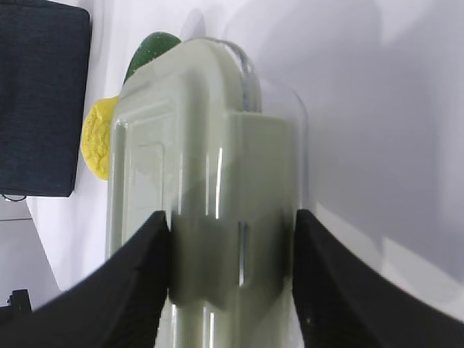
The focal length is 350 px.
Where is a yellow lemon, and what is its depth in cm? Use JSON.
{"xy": [97, 125], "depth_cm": 27.1}
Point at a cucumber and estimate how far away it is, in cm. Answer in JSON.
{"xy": [158, 43], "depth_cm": 22.0}
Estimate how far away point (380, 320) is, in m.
0.063
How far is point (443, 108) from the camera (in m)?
0.114
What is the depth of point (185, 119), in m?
0.109
